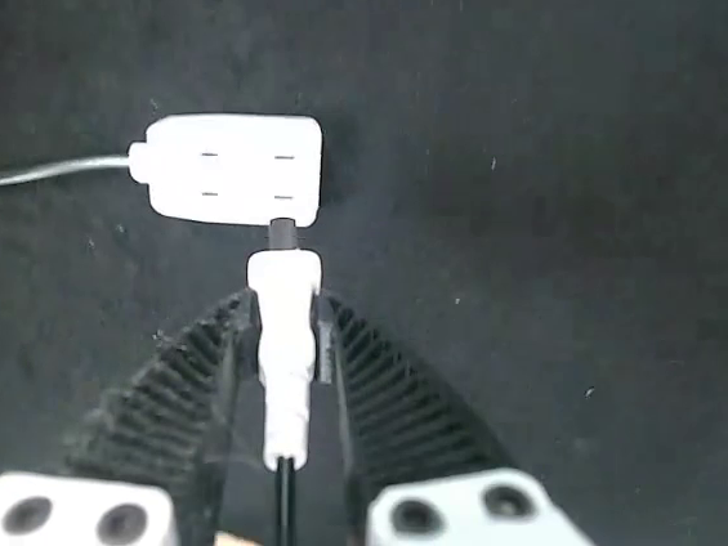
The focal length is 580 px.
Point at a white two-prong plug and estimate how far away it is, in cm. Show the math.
Position in the image: (285, 359)
Edges: (284, 250), (284, 457)
Size in pixels = 457 − 250 = 207 px
Real size ≈ 4.2 cm
Depth = focal length × real size / size in pixels = 580 × 4.2 / 207 = 11.8 cm
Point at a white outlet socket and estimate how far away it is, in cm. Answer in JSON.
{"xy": [236, 166], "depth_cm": 17.0}
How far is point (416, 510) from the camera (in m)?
0.076
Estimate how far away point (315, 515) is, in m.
0.225
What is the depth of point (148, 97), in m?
0.183
